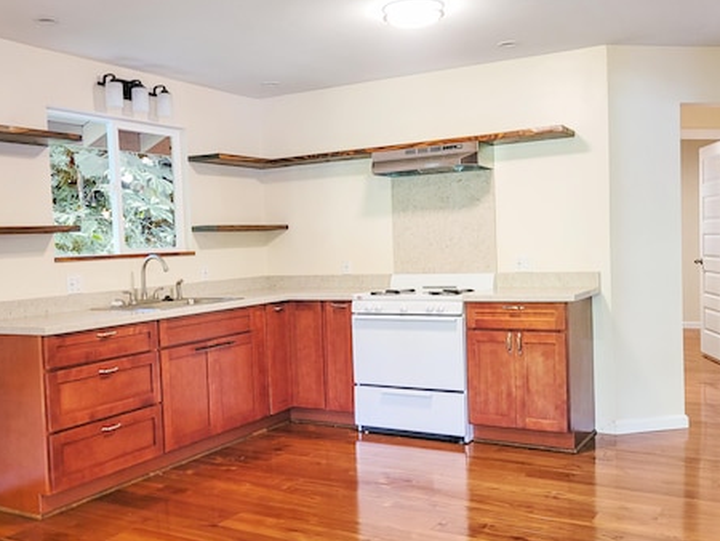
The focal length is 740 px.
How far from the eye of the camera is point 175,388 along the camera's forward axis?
4.01 m

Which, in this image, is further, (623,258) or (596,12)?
(623,258)

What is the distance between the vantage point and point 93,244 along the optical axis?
4386 millimetres

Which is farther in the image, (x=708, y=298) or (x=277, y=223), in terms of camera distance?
(x=708, y=298)

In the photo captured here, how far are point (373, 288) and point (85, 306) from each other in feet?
6.62

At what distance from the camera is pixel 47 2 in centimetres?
323

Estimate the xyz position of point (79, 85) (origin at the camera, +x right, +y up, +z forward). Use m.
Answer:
(-1.61, 1.06, 4.19)

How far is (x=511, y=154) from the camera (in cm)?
479

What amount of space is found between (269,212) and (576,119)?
2.37m

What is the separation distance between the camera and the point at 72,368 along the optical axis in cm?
342

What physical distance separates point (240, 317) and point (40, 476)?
62.8 inches

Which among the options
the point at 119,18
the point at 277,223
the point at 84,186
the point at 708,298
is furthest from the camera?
the point at 708,298

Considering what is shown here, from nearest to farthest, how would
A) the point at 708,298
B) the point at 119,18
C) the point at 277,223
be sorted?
the point at 119,18, the point at 277,223, the point at 708,298

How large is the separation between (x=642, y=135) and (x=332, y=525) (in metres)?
2.99

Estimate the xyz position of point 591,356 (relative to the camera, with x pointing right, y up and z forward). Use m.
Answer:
(1.41, -0.53, 4.58)

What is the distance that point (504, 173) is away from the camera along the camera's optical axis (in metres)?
4.82

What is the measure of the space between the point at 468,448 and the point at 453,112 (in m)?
2.18

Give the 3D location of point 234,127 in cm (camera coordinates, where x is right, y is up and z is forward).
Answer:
(-93, 106, 544)

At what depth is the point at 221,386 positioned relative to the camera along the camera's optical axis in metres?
4.38

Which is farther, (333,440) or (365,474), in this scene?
(333,440)

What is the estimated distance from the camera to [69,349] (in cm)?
340

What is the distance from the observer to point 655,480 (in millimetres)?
3675

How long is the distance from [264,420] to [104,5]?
2.77 meters
